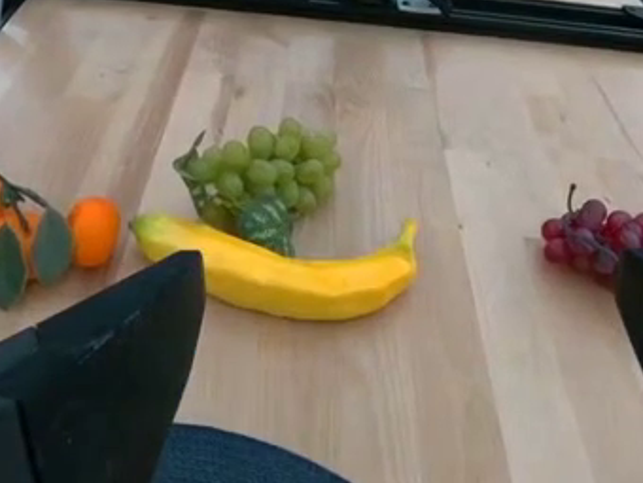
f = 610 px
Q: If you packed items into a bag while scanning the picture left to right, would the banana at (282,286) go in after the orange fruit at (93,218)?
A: Yes.
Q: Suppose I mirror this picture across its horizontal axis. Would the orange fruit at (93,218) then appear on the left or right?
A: Left.
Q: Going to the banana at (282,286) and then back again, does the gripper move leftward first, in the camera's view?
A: Yes.
